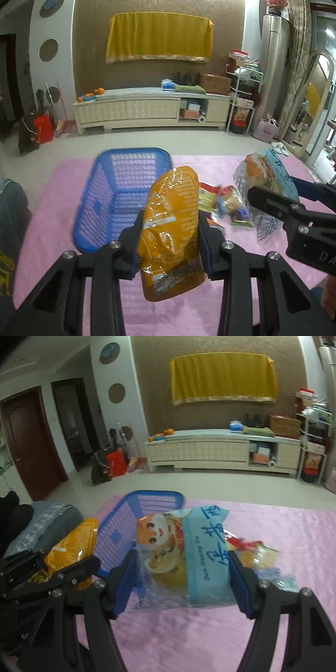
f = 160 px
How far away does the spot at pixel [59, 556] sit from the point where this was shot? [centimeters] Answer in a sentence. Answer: It's roughly 12.6 centimetres from the lens.
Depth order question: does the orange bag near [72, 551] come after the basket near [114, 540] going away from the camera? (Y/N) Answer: N
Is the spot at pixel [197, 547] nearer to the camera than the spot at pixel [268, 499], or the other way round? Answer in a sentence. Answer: The closer one is the spot at pixel [197, 547].
